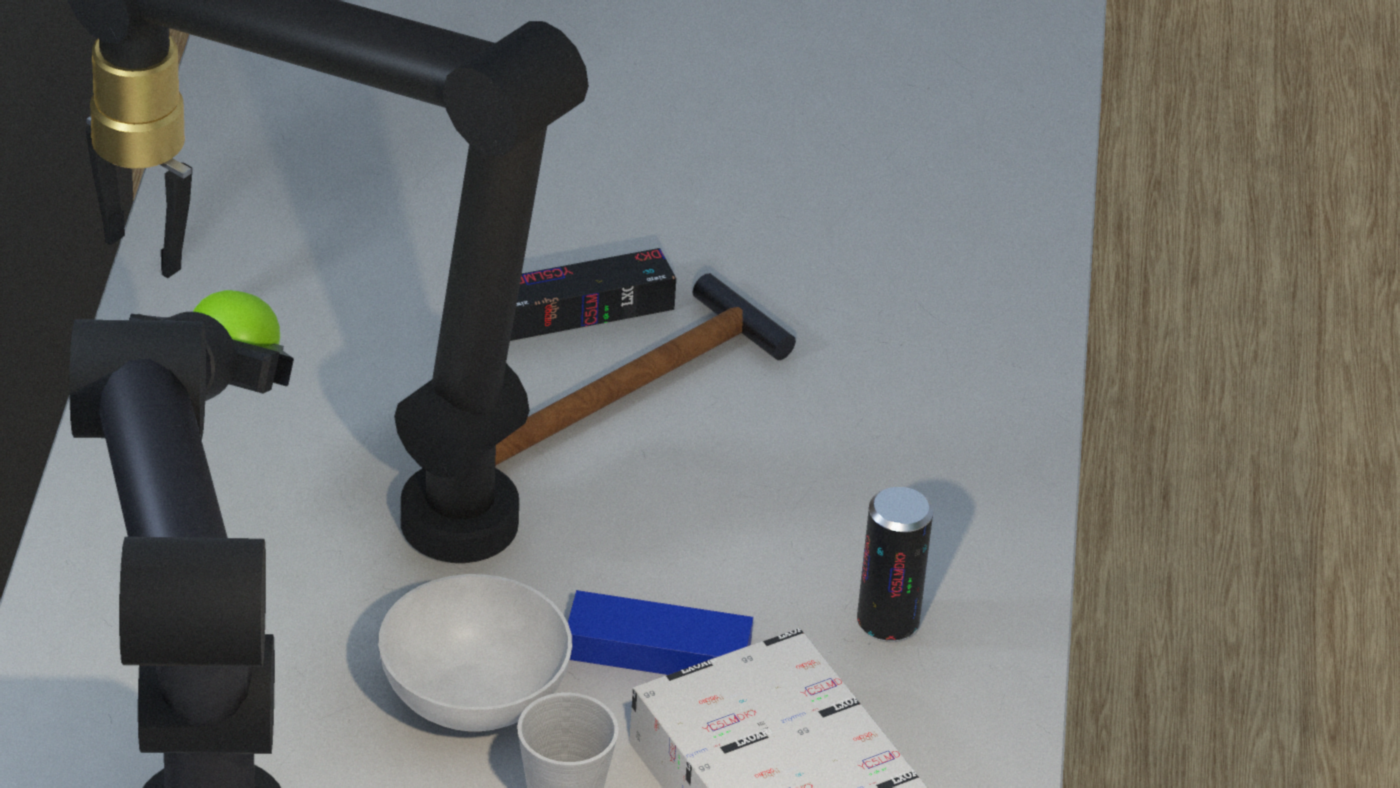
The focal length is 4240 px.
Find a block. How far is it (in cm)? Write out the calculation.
Position in the image: (651, 633)
Opposite edges: (568, 624), (736, 649)
Apparent span = sqrt((736 - 568)**2 + (649 - 624)**2) = 170 px
Real span ~ 14.0 cm
Depth = focal length * real span / apparent span = 4240 * 14.0 / 170 = 349.2 cm
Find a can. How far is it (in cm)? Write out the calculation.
Position in the image: (894, 563)
Opposite edges: (863, 560), (926, 567)
Apparent span = sqrt((926 - 863)**2 + (567 - 560)**2) = 63 px
Real span ~ 5.2 cm
Depth = focal length * real span / apparent span = 4240 * 5.2 / 63 = 350.0 cm
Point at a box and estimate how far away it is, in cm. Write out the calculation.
Position in the image: (593, 293)
Opposite edges: (584, 262), (596, 324)
Apparent span = sqrt((596 - 584)**2 + (324 - 262)**2) = 63 px
Real span ~ 5.7 cm
Depth = focal length * real span / apparent span = 4240 * 5.7 / 63 = 383.6 cm
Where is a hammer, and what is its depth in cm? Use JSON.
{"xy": [657, 363], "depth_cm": 376.1}
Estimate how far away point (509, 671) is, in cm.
348.6
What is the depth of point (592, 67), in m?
4.121
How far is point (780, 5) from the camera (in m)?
4.215
